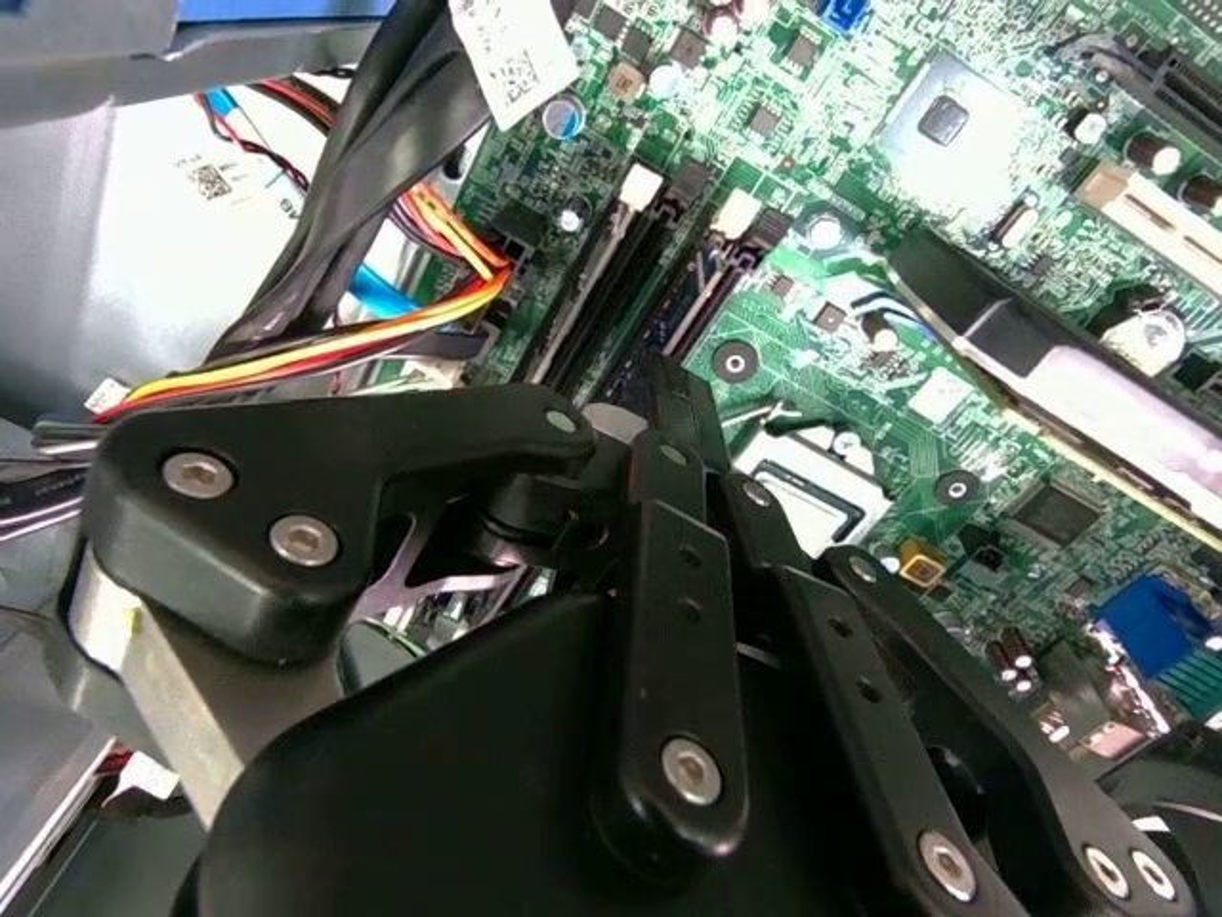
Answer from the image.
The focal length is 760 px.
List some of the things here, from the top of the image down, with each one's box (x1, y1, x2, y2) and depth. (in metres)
green circuit board: [458, 0, 1222, 648]; 0.167 m
black cable bundle: [210, 0, 489, 357]; 0.109 m
yellow and red wire: [94, 86, 512, 424]; 0.142 m

